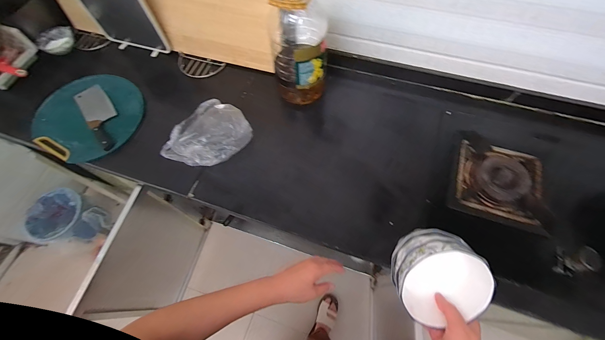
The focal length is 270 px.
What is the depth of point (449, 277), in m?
0.36
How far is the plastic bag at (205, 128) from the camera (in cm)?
79.5
